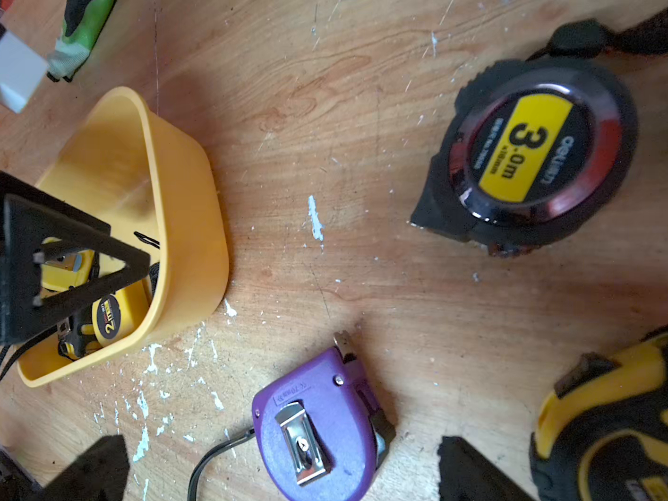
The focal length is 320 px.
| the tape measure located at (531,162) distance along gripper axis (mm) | 51 |
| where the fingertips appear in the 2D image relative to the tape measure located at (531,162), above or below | below |
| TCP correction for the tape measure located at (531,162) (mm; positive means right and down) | (82, -72) |
